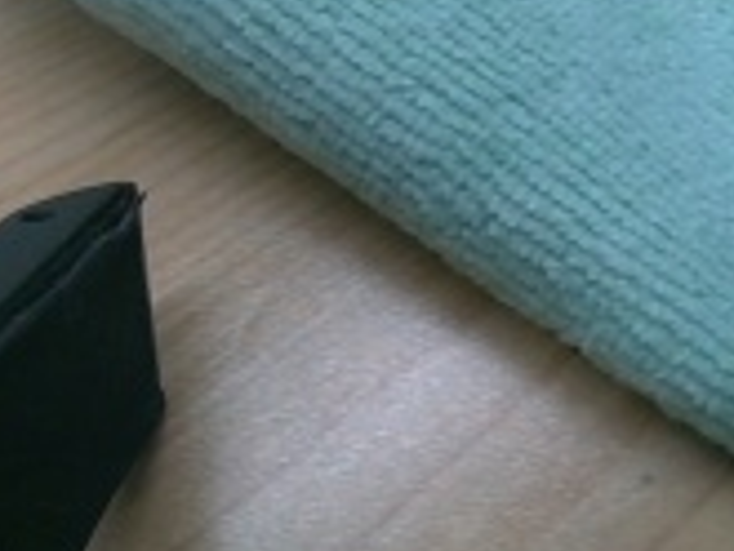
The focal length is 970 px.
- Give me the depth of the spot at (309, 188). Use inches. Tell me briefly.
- The z-distance from the camera to the spot at (309, 188) is 4.5 in.
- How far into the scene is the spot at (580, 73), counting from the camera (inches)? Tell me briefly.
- Measured from the camera, the spot at (580, 73) is 3.7 in away.
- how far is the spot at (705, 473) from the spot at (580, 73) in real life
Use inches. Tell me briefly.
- The 3D distance between the spot at (580, 73) and the spot at (705, 473) comes to 1.7 in.
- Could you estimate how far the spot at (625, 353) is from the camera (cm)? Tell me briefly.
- From where the picture was taken, the spot at (625, 353) is about 9.3 cm away.
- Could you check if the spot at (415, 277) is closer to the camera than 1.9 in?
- no
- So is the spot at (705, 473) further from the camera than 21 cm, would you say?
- no
